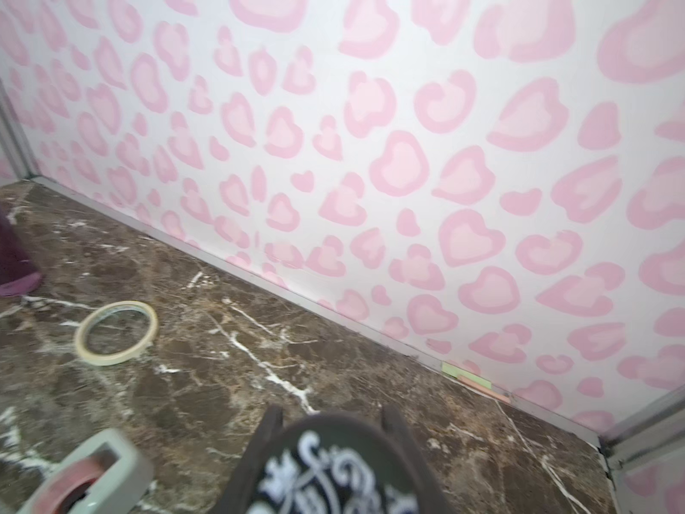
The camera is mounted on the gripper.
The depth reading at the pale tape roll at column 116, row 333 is 37.4 centimeters.
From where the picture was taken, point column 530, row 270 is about 35.9 centimeters away.
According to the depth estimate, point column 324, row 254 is 45.5 centimeters from the camera.
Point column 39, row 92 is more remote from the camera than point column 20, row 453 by 23.5 centimeters.
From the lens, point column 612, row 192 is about 29.5 centimeters away.
